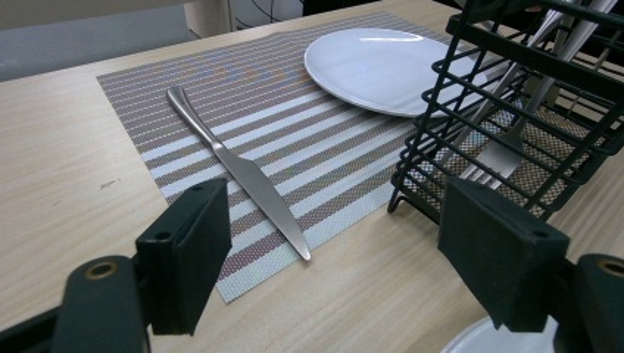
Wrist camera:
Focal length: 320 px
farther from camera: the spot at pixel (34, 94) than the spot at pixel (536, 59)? yes
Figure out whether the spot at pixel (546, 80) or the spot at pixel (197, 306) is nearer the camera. spot at pixel (197, 306)
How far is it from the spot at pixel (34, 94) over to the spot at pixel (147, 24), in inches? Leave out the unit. 82.9
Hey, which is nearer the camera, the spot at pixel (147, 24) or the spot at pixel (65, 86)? spot at pixel (65, 86)
